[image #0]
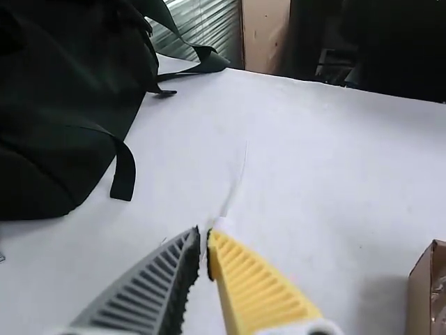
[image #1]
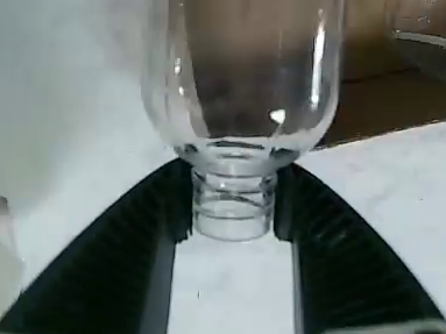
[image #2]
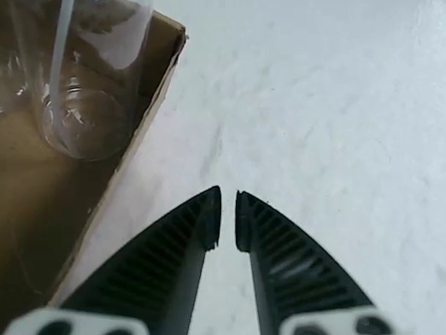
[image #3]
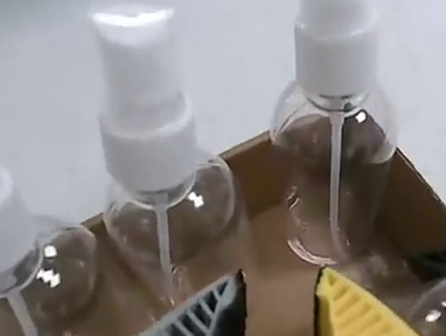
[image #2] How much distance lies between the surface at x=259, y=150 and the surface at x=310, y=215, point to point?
Around 0.047 meters.
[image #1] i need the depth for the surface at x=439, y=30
Around 0.225 meters.
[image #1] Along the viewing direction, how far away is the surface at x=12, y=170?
Around 0.236 meters.
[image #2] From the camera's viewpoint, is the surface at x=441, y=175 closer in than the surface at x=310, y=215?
No.
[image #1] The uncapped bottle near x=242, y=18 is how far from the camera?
Around 0.111 meters.
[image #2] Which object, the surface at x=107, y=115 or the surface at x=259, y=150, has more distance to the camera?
The surface at x=259, y=150.
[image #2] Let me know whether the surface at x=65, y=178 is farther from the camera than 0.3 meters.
No.
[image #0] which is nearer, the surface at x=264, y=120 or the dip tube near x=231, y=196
The dip tube near x=231, y=196.
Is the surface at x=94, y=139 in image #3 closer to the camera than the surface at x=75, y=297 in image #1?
No.
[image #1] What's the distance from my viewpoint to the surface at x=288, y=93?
Around 0.118 meters.
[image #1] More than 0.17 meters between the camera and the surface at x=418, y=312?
No.
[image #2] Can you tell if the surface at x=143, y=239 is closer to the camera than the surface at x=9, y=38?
Yes.
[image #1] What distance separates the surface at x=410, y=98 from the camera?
Around 0.230 meters.
